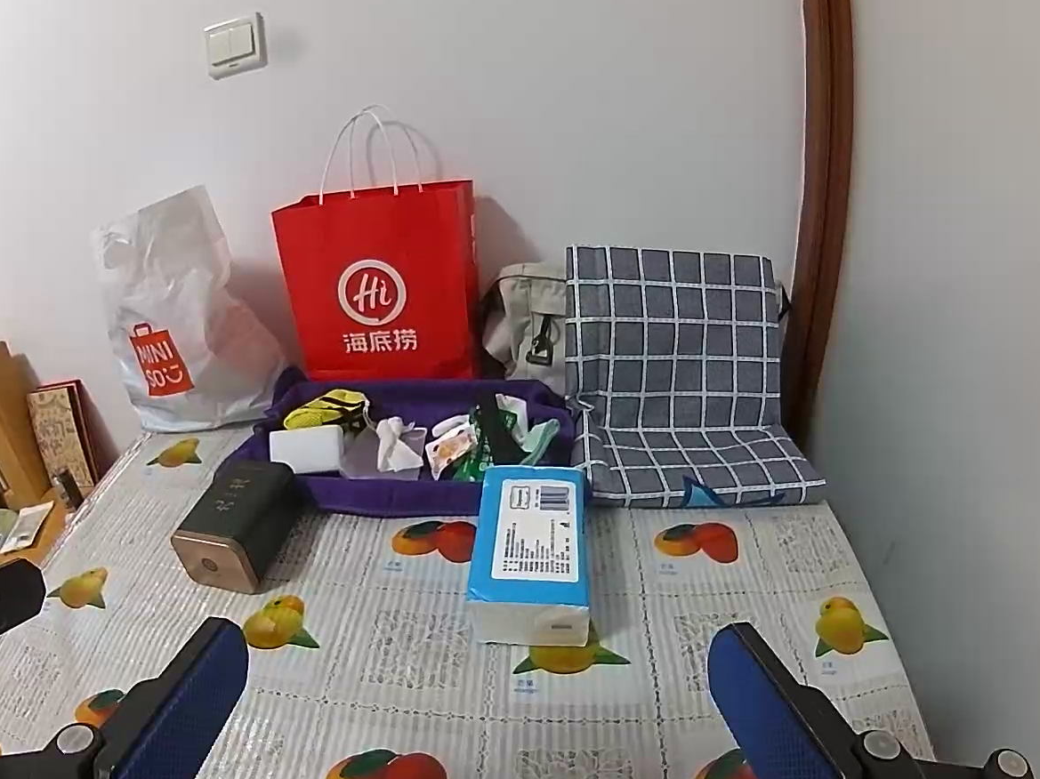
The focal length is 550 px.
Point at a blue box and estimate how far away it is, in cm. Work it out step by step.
Pixel: (529, 594)
Edges: (472, 555), (585, 555)
Span in pixels = 585 - 472 = 113 px
Real span ~ 8.6 cm
Depth = focal length * real span / span in pixels = 550 * 8.6 / 113 = 41.9 cm
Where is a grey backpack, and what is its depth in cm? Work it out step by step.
Pixel: (524, 305)
Edges: (524, 378), (525, 263)
Span in pixels = sqrt((525 - 524)**2 + (378 - 263)**2) = 115 px
Real span ~ 14.3 cm
Depth = focal length * real span / span in pixels = 550 * 14.3 / 115 = 68.4 cm
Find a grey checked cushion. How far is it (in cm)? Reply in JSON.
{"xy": [673, 337], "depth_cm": 58.5}
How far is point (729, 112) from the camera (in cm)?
56.8
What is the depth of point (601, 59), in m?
0.547
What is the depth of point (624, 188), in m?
0.649
